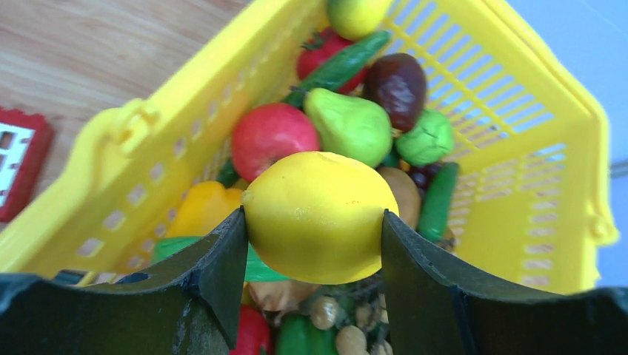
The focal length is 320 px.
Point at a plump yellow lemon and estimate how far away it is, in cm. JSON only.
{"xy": [317, 200], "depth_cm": 13.1}
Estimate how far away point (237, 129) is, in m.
0.262
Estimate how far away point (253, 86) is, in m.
0.245
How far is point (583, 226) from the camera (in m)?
0.265
